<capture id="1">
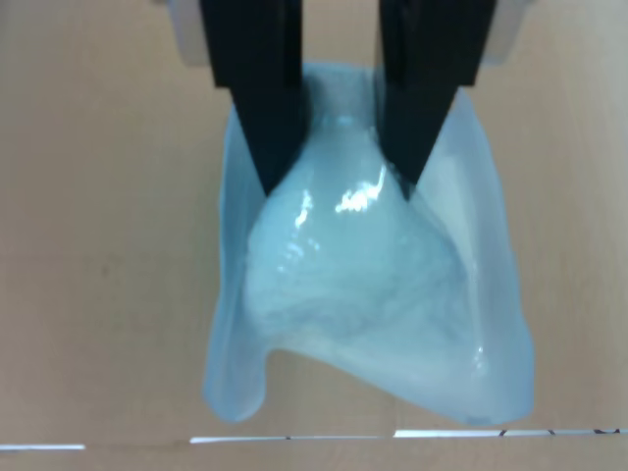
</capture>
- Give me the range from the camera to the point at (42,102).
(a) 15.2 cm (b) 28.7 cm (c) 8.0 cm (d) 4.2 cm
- (b)
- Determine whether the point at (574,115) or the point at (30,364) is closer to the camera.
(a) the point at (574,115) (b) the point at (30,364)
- (b)
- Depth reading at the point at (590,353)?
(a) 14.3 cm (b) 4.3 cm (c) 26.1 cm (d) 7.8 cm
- (c)
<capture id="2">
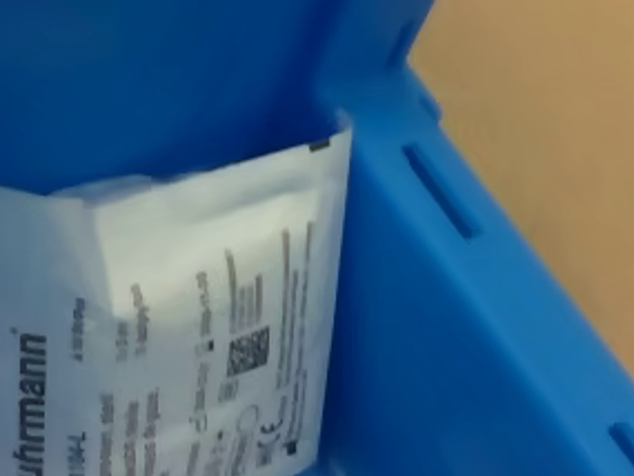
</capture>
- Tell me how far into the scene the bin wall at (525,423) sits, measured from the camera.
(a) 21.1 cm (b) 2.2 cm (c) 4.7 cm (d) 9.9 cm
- (a)
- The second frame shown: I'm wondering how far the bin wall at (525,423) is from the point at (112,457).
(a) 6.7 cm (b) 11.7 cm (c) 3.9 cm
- (a)
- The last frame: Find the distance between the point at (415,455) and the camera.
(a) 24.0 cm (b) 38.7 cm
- (a)
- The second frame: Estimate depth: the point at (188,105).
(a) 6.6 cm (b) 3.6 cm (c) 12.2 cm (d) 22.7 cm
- (d)
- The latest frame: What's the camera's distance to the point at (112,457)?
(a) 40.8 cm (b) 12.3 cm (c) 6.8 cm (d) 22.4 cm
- (d)
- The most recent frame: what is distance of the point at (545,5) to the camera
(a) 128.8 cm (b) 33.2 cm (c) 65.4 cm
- (b)
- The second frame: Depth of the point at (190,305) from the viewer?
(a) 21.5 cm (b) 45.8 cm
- (a)
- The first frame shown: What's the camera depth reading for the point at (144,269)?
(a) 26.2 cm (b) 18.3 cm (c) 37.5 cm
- (a)
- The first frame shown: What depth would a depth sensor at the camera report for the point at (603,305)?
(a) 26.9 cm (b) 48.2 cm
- (a)
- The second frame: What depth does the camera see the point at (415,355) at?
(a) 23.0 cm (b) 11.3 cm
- (a)
